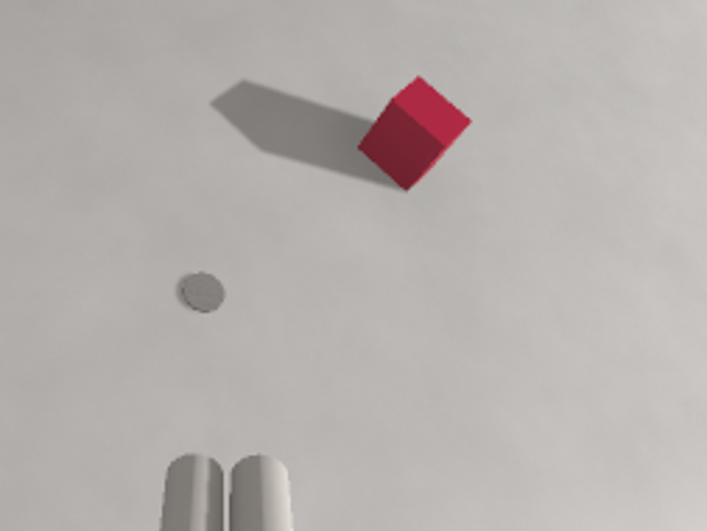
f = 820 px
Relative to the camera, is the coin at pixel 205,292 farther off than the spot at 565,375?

no

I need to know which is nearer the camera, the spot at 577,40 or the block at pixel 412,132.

the block at pixel 412,132

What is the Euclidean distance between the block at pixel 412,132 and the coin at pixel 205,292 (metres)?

about 0.148 m

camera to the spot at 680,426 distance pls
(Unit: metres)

about 0.487 m

